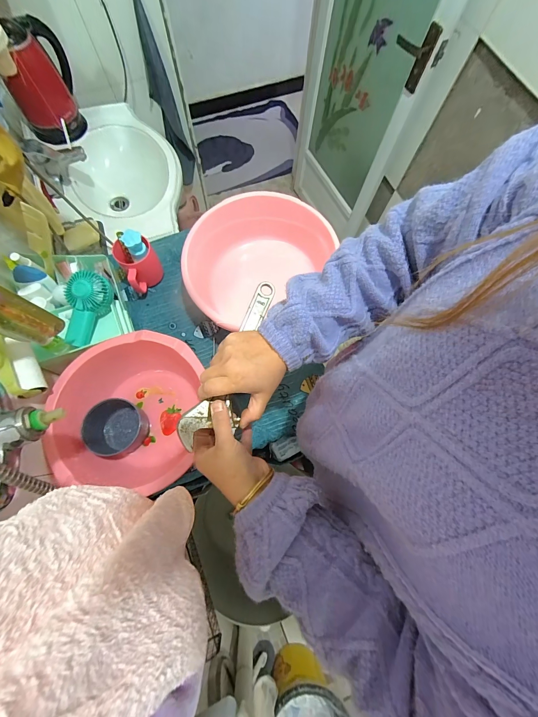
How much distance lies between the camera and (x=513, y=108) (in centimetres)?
76.5

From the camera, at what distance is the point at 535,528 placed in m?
0.124

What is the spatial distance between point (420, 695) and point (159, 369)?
58.5 cm

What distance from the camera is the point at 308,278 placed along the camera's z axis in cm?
35.9

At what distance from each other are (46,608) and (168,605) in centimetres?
8.2

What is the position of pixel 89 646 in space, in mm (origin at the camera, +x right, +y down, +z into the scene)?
(-79, 127, 121)

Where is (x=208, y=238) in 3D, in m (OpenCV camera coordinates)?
(-0.147, -0.291, 0.664)

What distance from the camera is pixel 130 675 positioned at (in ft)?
0.444

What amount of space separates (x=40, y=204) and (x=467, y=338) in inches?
34.06

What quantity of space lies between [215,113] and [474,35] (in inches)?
67.46

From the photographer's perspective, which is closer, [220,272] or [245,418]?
[245,418]

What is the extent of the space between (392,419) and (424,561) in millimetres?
89

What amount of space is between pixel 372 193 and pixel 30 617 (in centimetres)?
149.8

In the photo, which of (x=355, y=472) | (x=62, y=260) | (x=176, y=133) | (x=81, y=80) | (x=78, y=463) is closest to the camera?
(x=355, y=472)

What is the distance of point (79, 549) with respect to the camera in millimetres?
180

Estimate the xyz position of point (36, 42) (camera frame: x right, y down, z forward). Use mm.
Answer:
(-591, -804, 698)

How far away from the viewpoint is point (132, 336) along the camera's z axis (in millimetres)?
524

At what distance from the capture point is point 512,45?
2.407 feet

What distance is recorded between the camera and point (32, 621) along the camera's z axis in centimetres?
12.7

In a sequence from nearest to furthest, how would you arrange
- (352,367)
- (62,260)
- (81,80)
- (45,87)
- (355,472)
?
(355,472) < (352,367) < (62,260) < (45,87) < (81,80)

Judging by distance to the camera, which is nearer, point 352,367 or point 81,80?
point 352,367

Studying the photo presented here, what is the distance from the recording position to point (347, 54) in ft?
3.227

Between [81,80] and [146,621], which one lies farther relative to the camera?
[81,80]
